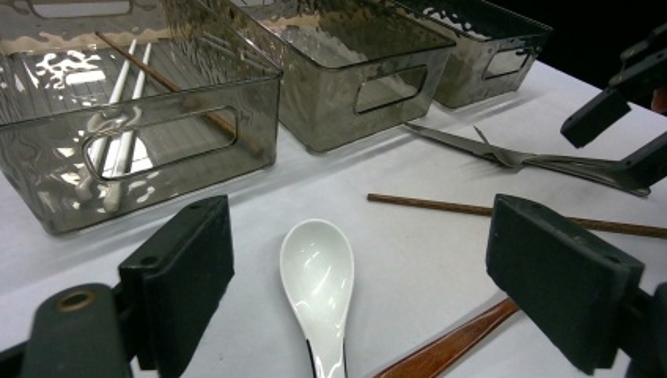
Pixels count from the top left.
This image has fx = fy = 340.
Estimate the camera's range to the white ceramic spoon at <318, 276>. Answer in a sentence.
Along the camera's viewing axis, the white ceramic spoon at <318, 276> is 0.190 meters out.

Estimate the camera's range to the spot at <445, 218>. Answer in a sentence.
Along the camera's viewing axis, the spot at <445, 218> is 0.254 meters out.

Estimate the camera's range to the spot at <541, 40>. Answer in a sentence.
Along the camera's viewing axis, the spot at <541, 40> is 0.386 meters out.

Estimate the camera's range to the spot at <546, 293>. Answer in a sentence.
Along the camera's viewing axis, the spot at <546, 293> is 0.073 meters out.

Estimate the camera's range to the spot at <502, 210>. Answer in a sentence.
Along the camera's viewing axis, the spot at <502, 210> is 0.082 meters out.

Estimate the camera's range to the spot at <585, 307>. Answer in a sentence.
Along the camera's viewing axis, the spot at <585, 307> is 0.063 meters out.

